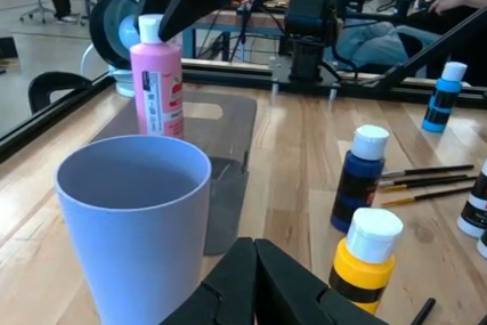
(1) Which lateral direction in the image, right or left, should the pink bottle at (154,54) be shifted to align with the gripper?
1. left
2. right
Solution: 2.
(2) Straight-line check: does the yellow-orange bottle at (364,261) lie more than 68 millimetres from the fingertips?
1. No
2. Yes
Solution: 2.
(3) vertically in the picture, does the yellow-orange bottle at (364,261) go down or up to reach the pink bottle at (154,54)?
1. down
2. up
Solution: 2.
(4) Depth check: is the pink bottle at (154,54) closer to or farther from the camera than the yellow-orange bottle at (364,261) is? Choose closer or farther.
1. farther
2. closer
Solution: 1.
